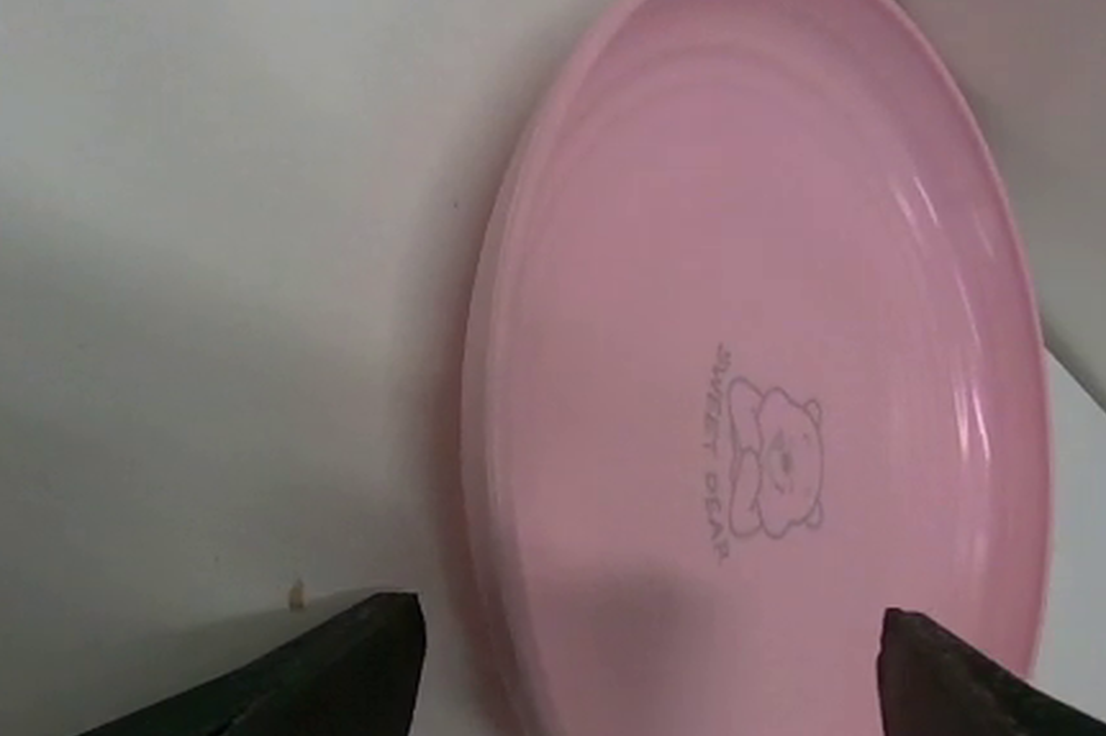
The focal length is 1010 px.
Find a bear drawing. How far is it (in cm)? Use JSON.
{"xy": [773, 429], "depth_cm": 21.1}
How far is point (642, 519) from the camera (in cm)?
17.9
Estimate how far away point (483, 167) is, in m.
0.16
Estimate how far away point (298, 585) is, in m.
0.13
